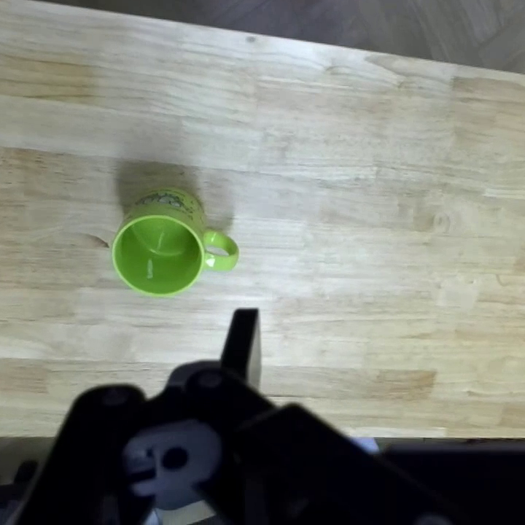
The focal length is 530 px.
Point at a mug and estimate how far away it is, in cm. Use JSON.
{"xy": [165, 239], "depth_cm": 59.1}
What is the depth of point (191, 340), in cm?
66.3
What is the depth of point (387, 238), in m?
0.642
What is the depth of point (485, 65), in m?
1.259
